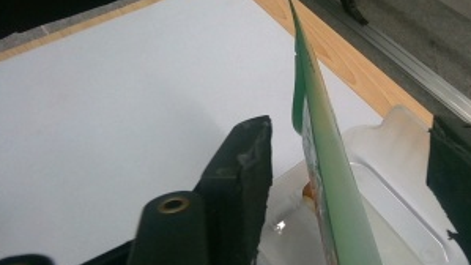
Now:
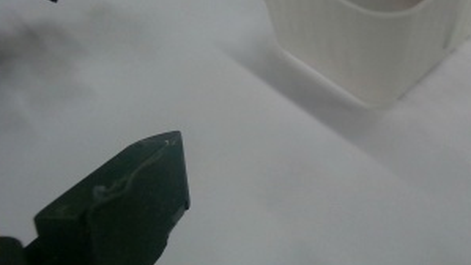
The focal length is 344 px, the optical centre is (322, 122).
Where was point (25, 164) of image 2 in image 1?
out of view
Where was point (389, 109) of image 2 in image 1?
out of view
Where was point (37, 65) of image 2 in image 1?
out of view
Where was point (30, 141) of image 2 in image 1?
out of view
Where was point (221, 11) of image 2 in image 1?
[106, 217]
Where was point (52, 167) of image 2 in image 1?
out of view
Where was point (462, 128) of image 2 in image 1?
out of view
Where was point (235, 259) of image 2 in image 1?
out of view
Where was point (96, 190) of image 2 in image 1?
on the gripper
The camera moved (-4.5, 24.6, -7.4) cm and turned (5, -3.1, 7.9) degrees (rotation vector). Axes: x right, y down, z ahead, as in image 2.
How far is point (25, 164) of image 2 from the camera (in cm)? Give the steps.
Match in image 1: out of view, so can't triangulate
Depth by eye ≈ 25.3 cm
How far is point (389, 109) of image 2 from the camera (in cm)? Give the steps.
Match in image 1: out of view, so can't triangulate
Depth by eye ≈ 26.4 cm
